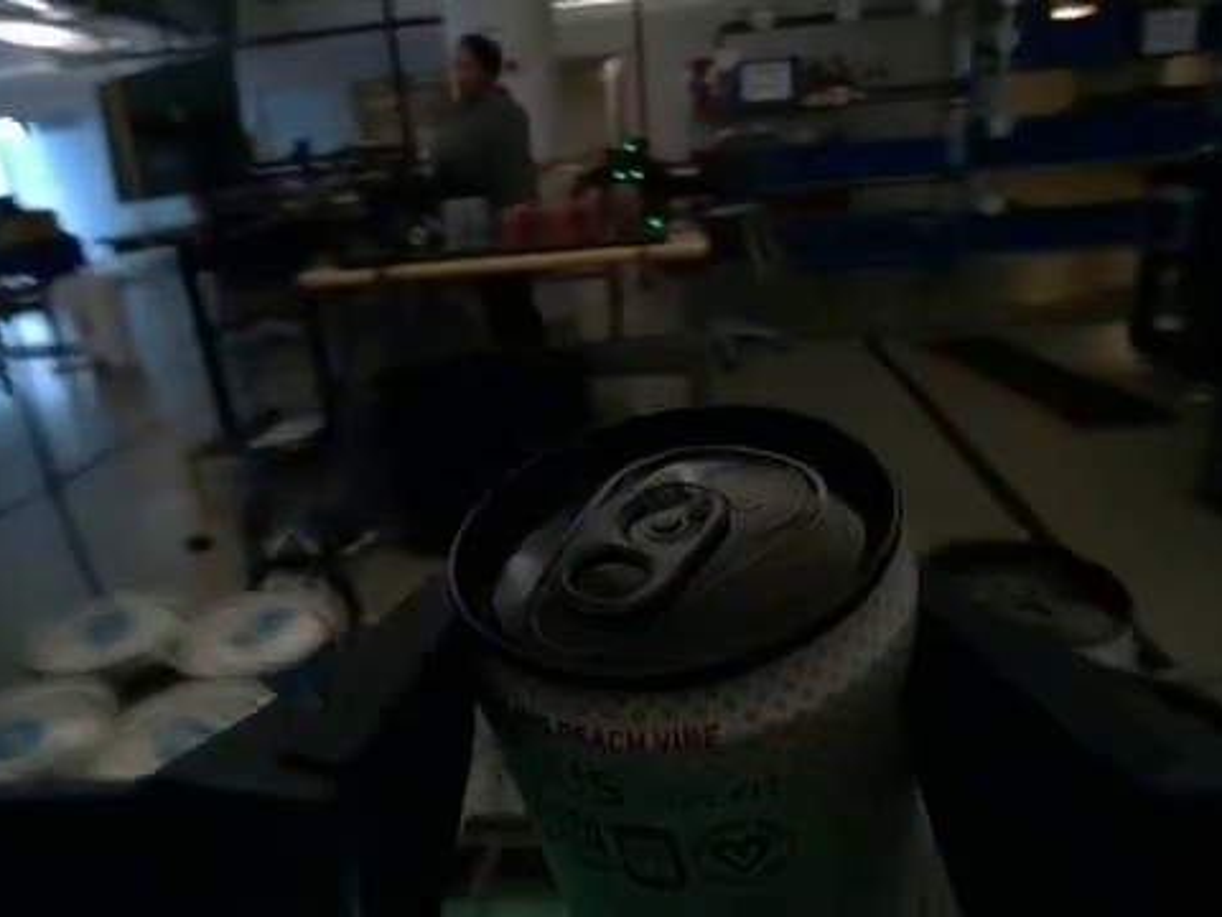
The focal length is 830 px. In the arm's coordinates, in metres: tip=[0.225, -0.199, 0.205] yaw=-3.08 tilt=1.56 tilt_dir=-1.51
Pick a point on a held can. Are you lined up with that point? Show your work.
Held can: at (691, 648)
Spot straight below the gripper: (668, 603)
Gap right in the image ≈ 0.001 m
Gap up in the image ≈ -0.025 m
Image right, in the arm's axes = (cos(yaw), sin(yaw)) = (cos(-3.08), sin(-3.08)) = (-0.998, -0.062)
Image up, in the arm's axes = (-sin(yaw), cos(yaw)) = (0.062, -0.998)
Move = gap right · image right + gap up · image up = 0.001 · (-0.998, -0.062) + (-0.025) · (0.062, -0.998) = (-0.003, 0.025) m
New position = tip + move = (0.225, -0.199) + (-0.003, 0.025) = (0.222, -0.174) m
Distance to move = √((-0.003)² + 0.025²) = 0.025 m
Lined up (within 0.02 m)? 0.025 ≥ 0.02, so no
